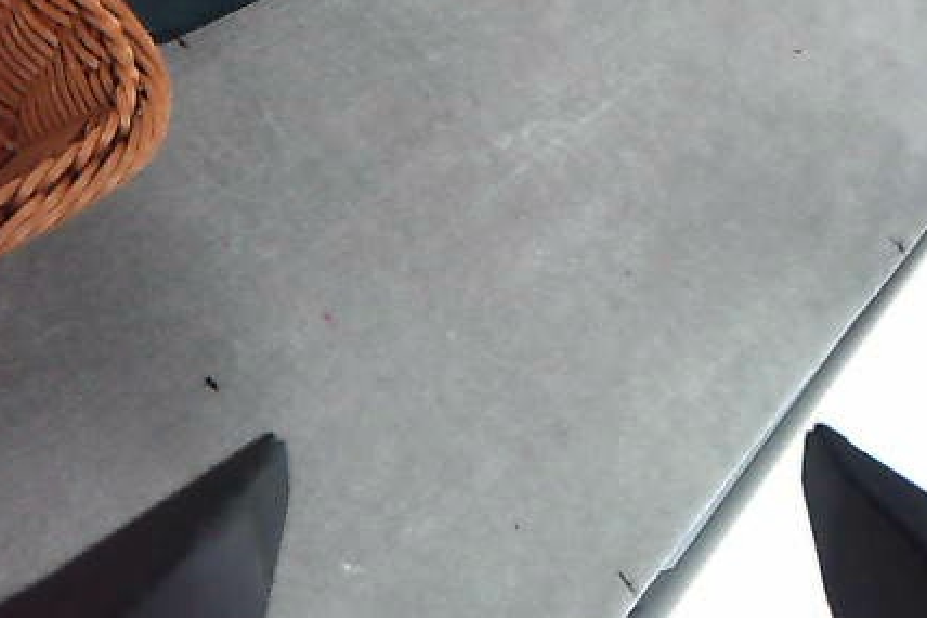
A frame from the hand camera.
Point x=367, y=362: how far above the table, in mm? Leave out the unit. 0
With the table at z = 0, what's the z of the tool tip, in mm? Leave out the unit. 211
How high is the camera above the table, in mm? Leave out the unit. 323
